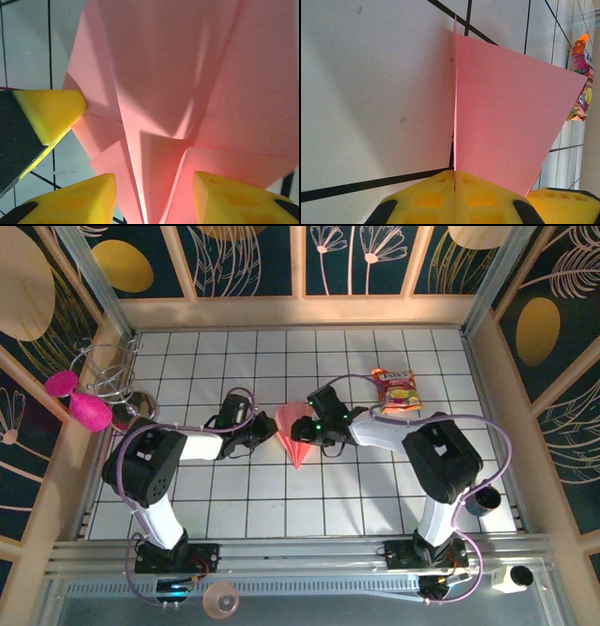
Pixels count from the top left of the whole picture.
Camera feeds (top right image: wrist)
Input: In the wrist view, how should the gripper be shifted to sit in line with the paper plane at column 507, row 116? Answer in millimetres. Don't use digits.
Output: right by forty millimetres, up by ten millimetres
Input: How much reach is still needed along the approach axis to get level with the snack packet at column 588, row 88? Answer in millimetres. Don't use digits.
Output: two hundred sixty millimetres
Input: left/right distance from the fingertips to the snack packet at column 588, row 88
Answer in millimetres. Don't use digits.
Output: right by two hundred fifty-seven millimetres
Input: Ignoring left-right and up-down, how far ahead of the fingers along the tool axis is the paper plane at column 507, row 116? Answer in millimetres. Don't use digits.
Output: fifty-one millimetres
